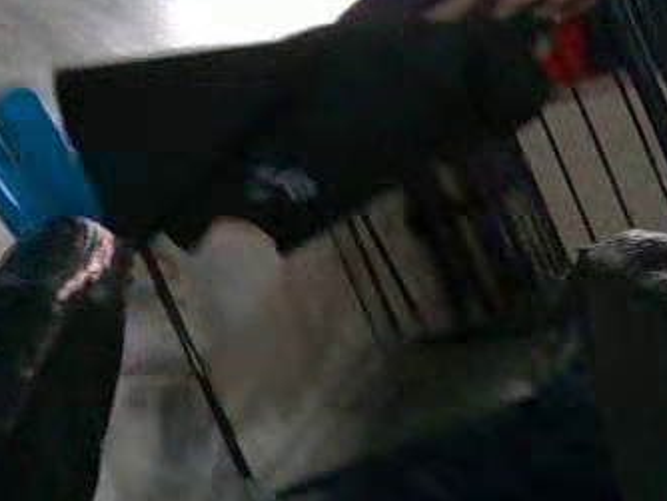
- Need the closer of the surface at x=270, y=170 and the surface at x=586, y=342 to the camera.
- the surface at x=586, y=342
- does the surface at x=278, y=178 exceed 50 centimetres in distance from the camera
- yes
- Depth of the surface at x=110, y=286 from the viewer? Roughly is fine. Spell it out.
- nine centimetres
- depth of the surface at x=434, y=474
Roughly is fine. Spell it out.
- eighty-five centimetres
